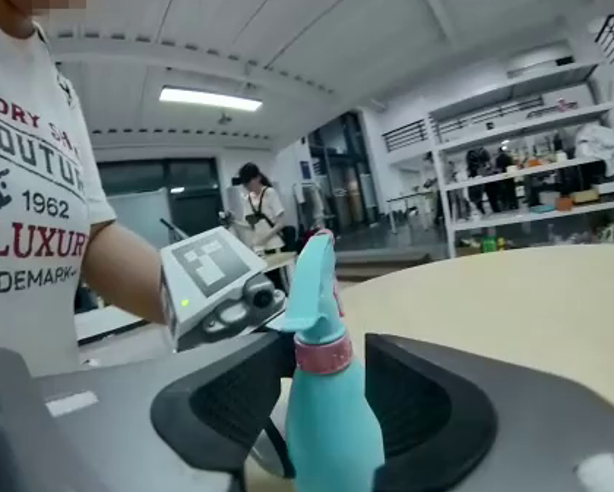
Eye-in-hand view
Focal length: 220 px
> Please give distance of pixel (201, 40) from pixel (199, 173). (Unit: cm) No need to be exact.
They're about 257 centimeters apart.
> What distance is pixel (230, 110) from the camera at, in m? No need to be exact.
About 2.90 meters.
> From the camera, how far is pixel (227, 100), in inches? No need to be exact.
83 inches, roughly.
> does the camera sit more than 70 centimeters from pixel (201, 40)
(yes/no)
yes
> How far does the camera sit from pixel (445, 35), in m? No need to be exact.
It's roughly 1.69 meters from the lens.
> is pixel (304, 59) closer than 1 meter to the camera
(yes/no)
no
